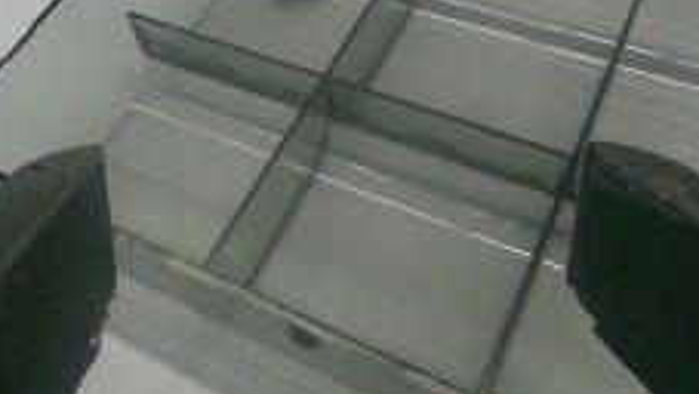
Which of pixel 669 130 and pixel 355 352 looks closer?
pixel 355 352

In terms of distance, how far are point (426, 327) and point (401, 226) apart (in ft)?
0.09

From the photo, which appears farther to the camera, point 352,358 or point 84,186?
point 352,358

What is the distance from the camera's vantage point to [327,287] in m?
0.16

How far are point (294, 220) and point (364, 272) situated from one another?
2.3 centimetres

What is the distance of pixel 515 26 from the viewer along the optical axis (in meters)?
0.19

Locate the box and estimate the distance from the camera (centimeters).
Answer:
(444, 130), 15.5 centimeters

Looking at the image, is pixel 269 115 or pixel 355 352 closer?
pixel 355 352

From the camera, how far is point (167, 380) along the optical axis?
15.0 cm

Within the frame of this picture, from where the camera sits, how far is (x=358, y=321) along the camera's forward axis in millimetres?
153

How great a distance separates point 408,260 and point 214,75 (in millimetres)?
72

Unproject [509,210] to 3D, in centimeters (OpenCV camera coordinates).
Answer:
(3.8, 0.3, 16.4)

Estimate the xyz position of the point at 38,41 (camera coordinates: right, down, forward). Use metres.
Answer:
(-0.071, -0.036, 0.147)

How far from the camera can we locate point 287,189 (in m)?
0.16

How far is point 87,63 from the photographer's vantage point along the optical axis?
0.17 m

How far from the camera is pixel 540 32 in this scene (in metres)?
0.19

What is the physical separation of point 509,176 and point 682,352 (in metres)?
0.08

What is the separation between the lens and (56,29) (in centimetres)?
15.2
